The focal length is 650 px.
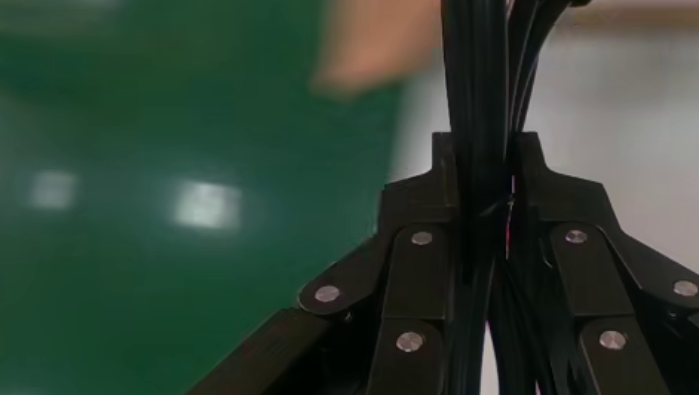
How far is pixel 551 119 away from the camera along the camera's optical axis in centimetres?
39.1

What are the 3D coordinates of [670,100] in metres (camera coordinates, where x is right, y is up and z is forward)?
(0.187, 0.056, 0.352)

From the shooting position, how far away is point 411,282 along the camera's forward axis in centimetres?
10.9

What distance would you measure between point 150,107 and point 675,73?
1328 mm

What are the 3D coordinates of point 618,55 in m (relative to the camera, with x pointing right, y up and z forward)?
(0.163, 0.086, 0.369)

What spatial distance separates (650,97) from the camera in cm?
35.8

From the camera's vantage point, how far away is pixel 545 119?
0.394 m

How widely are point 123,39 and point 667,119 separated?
1451 mm

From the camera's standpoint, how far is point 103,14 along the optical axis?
5.325 ft

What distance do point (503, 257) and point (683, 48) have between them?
271 millimetres

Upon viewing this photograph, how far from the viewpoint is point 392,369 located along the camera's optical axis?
9.3 centimetres

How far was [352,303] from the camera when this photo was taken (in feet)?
0.357

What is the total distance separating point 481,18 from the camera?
13.5 cm

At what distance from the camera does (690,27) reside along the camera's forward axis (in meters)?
0.347

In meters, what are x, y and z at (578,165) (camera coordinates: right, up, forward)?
(0.140, 0.019, 0.381)
